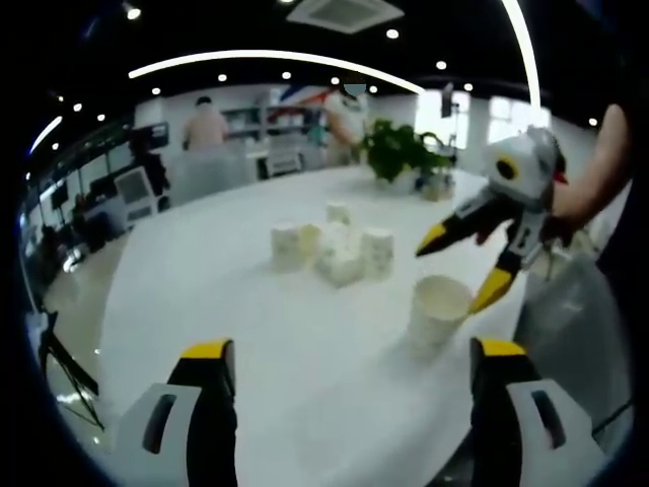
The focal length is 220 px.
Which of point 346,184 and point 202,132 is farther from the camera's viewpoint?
point 202,132

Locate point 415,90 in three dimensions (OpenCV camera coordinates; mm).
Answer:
(1844, -4299, 4489)

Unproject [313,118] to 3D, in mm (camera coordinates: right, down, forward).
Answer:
(-880, -3456, 4899)

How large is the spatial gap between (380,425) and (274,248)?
0.327m

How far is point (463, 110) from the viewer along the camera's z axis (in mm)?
4063

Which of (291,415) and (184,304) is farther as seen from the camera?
(184,304)

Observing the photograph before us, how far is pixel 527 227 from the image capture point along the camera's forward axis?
0.157m

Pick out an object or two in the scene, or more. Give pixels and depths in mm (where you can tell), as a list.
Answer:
- potted plant (400, 153): 729 mm
- white table (255, 325): 280 mm
- single white paper cup (439, 309)

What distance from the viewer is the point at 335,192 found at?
0.855 meters

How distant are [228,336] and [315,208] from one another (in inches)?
20.00

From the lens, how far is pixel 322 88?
4753 millimetres

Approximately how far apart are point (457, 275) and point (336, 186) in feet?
2.300

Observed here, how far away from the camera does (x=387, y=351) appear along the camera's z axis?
0.252 metres

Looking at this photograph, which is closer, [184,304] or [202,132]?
[184,304]

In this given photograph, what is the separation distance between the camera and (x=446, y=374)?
8.41 inches

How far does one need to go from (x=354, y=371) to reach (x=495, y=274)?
0.612ft

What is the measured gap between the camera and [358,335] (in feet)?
0.903

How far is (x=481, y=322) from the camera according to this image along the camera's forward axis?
0.921 ft
